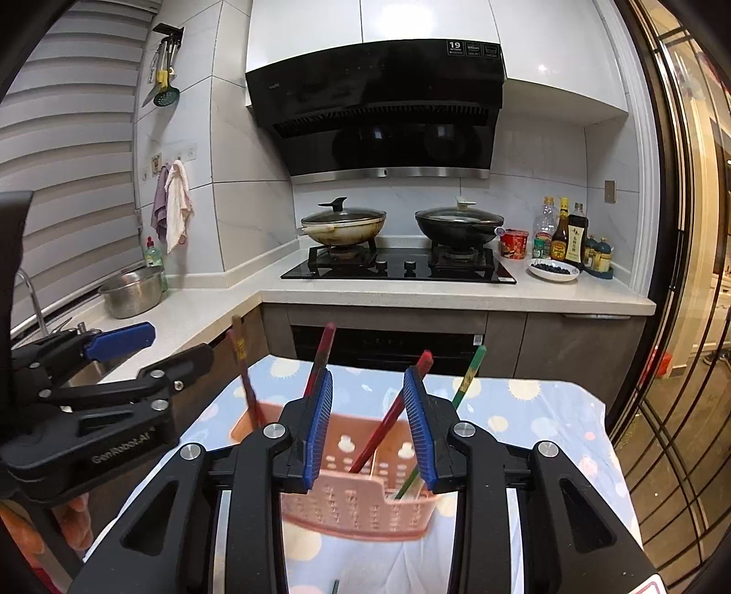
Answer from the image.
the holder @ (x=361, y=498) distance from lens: 0.20 meters
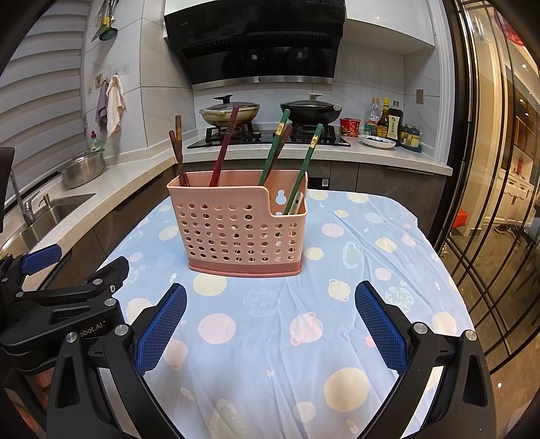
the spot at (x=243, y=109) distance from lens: 0.92 meters
